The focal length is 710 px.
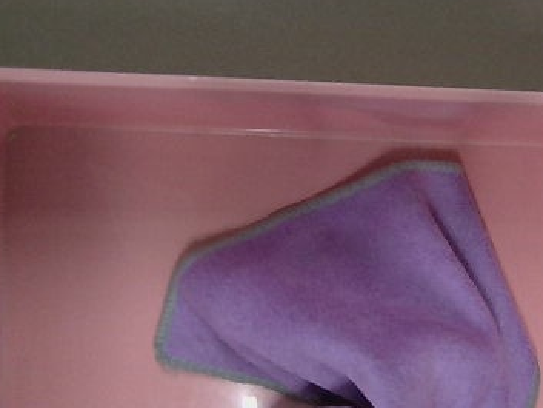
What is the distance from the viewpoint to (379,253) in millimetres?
328

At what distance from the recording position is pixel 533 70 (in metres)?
0.332

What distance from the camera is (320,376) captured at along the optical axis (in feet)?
1.055

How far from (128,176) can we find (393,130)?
0.124 meters

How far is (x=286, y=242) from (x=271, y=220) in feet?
0.041

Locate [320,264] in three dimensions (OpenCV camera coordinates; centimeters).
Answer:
(2.3, 2.8, 33.0)

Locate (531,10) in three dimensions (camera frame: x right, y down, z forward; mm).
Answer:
(125, -93, 332)

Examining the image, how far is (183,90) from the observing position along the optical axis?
9.54 inches

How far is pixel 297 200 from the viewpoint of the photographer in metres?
0.336

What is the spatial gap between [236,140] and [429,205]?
9.6 centimetres

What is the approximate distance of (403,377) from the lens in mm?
308

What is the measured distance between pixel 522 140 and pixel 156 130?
0.561 feet

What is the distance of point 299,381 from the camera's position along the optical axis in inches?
13.12

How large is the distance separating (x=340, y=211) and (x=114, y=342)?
0.122 m

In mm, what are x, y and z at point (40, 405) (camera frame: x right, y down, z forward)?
(-107, 94, 344)

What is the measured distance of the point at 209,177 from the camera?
0.337 meters

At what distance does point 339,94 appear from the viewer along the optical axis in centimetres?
23.5

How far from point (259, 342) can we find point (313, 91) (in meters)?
0.137
